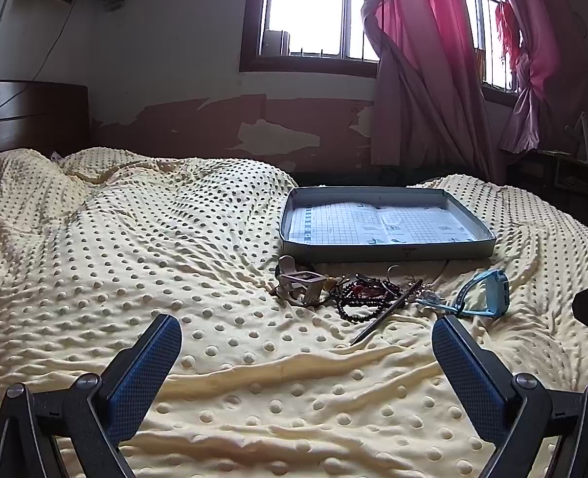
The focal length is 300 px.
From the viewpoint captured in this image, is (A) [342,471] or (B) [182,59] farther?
(B) [182,59]

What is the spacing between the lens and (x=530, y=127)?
1.10 m

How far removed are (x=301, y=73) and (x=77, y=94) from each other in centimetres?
116.0

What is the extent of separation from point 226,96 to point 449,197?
3.688 feet

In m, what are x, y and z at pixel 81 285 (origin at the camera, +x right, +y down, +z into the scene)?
(-0.219, 0.049, 0.252)

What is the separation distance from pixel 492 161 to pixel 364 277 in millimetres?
1205

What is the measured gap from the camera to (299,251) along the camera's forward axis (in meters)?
0.43

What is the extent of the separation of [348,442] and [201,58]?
1538 millimetres

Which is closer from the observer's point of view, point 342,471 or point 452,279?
point 342,471

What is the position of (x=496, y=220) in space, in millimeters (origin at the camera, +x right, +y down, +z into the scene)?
(420, -36, 524)

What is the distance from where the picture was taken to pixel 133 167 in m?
0.73

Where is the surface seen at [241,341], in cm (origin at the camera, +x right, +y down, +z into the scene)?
(-4.5, 8.7, 24.3)

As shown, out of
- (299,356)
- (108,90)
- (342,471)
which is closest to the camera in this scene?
(342,471)

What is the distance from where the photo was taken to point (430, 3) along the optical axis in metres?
0.99

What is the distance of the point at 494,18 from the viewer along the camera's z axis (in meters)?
1.10

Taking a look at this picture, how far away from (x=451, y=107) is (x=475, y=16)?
0.77 meters

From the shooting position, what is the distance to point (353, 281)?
0.38 m

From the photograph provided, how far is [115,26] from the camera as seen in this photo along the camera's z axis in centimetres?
112.3

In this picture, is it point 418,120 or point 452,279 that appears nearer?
point 452,279

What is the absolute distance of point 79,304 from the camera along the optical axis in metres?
0.23

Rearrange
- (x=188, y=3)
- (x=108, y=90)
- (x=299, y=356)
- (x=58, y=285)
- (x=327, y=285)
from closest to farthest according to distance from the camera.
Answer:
1. (x=299, y=356)
2. (x=58, y=285)
3. (x=327, y=285)
4. (x=188, y=3)
5. (x=108, y=90)

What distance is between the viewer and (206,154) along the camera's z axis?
1.38 m

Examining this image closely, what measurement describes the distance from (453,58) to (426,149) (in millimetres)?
470
